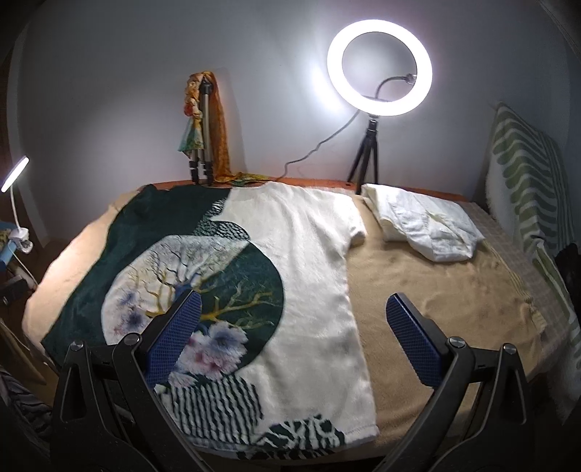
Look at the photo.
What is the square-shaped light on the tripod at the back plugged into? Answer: The light is round, not square.
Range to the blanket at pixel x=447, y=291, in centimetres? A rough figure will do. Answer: Around 29 centimeters.
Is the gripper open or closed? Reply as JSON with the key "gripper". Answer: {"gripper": "open"}
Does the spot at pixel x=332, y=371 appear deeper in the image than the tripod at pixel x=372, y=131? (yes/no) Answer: No.
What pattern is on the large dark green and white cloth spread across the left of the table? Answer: It has pale flowers and branches printed on it, along with leafy or striped dark green areas.
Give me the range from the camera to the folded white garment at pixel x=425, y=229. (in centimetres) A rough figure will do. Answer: Around 38 centimeters.
